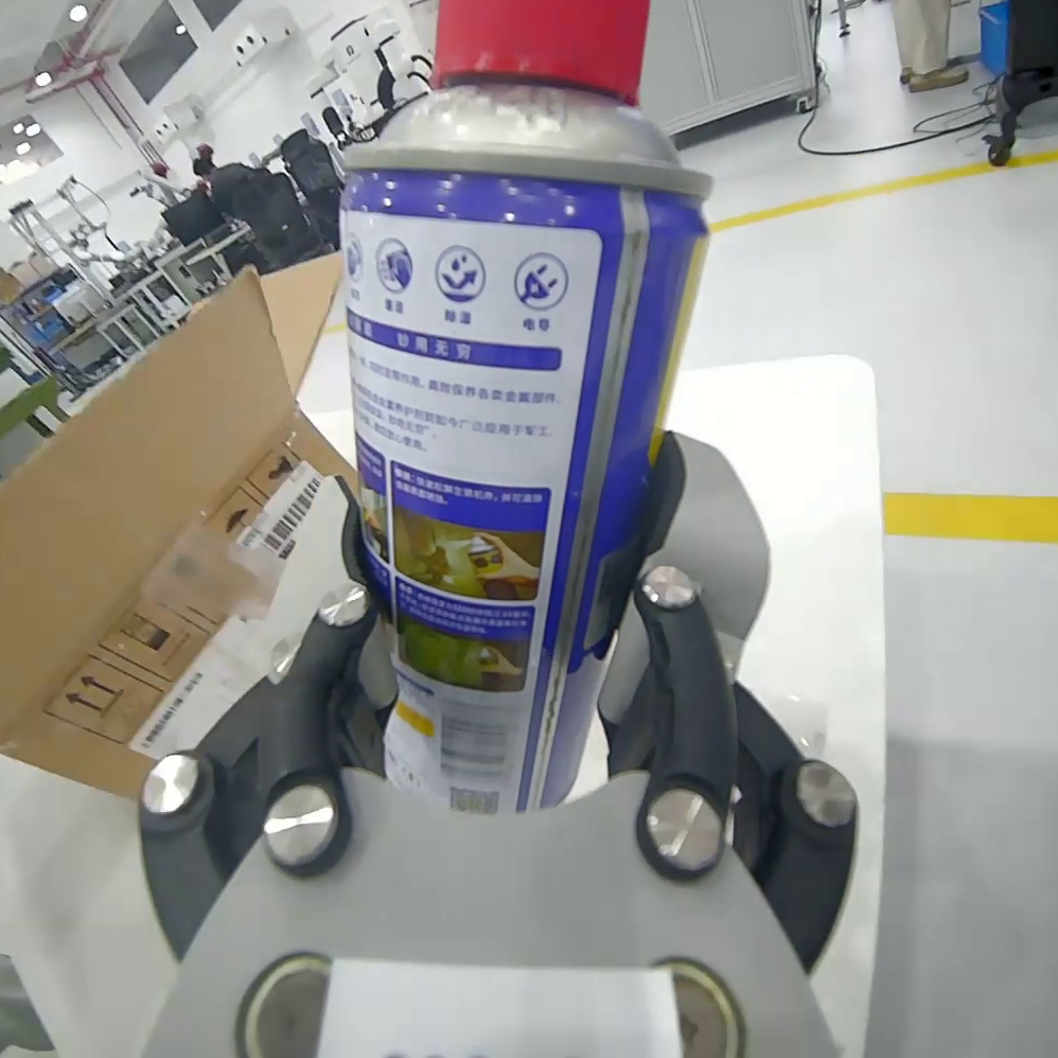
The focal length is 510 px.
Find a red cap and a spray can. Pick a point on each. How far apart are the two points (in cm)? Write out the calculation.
Red cap: pixel (552, 10), depth ≈ 6.7 cm
Spray can: pixel (524, 231), depth ≈ 6.5 cm
Gap in the image plane ≈ 3.4 cm
Depth gap = 6.7 - 6.5 = 0.2 cm
Distance = sqrt(gap in the image plane^2 + depth gap^2) = sqrt(3.4^2 + 0.2^2) = 3.4 cm
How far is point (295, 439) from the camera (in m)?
0.306
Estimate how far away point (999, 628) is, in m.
0.711
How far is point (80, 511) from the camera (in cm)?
19.7
